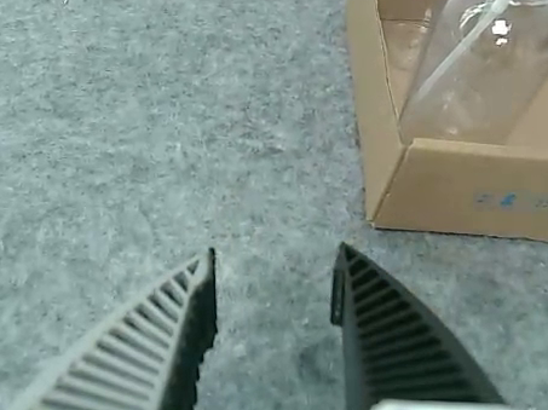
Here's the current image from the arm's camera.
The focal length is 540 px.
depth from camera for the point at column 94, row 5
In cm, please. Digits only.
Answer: 30.4
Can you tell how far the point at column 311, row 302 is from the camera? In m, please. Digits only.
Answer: 0.212
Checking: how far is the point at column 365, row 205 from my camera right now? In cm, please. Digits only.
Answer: 23.8
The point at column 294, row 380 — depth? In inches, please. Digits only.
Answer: 7.7
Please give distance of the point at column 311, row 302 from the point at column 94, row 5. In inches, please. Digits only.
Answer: 8.3
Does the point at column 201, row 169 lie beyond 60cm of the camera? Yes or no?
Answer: no
